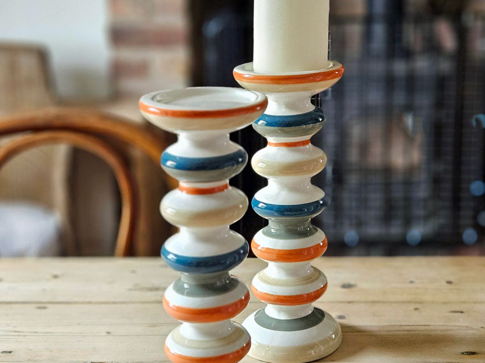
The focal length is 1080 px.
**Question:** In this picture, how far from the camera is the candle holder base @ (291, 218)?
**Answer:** Looks like 99.8 cm.

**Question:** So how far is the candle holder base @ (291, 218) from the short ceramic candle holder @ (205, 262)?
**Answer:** ~15.6 cm

